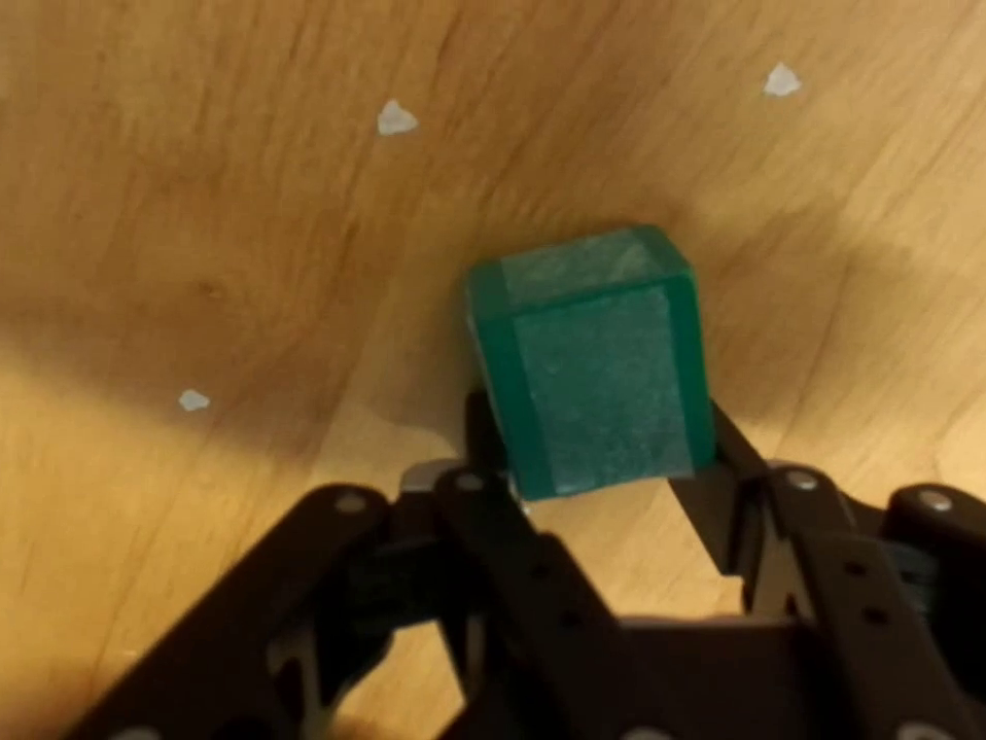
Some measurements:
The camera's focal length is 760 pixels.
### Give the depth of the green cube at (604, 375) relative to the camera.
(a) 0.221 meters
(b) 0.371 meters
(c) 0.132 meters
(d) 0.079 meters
(c)

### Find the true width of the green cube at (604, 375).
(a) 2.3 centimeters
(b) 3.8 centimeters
(b)

